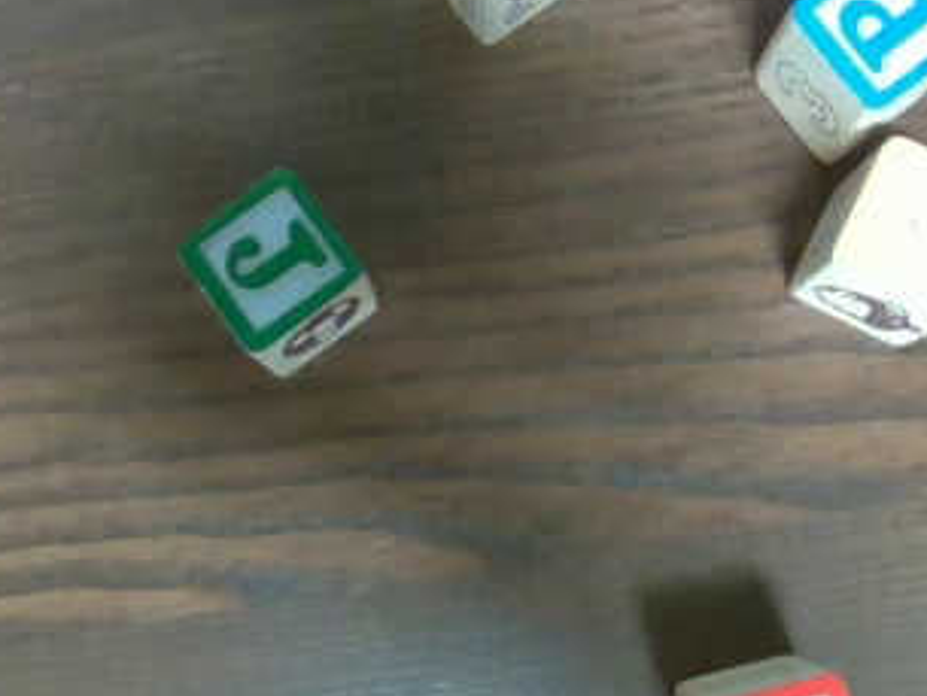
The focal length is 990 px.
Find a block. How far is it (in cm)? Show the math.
Pixel: (275, 265)
Edges: (230, 205), (328, 344)
Apparent span = sqrt((328 - 230)^2 + (344 - 205)^2) = 170 px
Real span: about 3.6 cm
Distance from the camera = focal length * real span / apparent span = 990 * 3.6 / 170 = 21.0 cm
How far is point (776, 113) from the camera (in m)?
0.233
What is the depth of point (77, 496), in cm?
23.8
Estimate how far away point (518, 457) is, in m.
0.233
